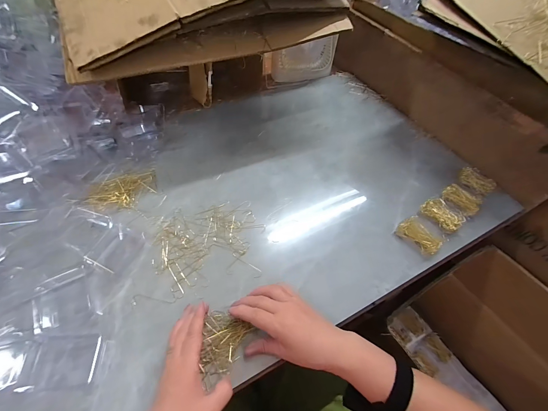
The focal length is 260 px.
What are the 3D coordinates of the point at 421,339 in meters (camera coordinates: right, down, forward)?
(0.454, 0.412, 0.809)

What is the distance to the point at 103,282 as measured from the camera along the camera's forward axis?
0.404m

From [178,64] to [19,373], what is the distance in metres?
0.500

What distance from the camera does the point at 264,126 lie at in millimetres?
635

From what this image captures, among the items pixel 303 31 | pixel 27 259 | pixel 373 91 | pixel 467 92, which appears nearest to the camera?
pixel 27 259

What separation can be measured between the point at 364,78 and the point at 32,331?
97.7 cm

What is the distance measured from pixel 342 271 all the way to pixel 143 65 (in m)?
0.486

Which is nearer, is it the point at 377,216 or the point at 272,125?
the point at 377,216

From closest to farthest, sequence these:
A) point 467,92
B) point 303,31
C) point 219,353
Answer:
1. point 219,353
2. point 303,31
3. point 467,92

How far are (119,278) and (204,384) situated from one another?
0.670ft

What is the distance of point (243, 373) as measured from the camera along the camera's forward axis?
0.352 meters

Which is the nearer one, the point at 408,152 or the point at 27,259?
the point at 27,259

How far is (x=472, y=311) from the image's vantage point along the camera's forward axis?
68.2 cm

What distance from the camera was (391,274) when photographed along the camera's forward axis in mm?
449

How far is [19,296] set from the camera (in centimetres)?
37.3

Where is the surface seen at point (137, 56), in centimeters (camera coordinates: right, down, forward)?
(-23.0, -25.1, 44.5)

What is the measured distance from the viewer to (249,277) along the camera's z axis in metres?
0.422

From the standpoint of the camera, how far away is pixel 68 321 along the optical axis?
367 millimetres

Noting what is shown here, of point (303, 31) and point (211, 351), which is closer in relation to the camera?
point (211, 351)

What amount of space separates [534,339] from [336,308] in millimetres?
519

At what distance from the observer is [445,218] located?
1.664 feet

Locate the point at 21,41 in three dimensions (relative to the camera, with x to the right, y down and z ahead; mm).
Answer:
(-526, -342, 548)

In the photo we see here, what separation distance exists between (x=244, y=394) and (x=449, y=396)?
31.7 cm
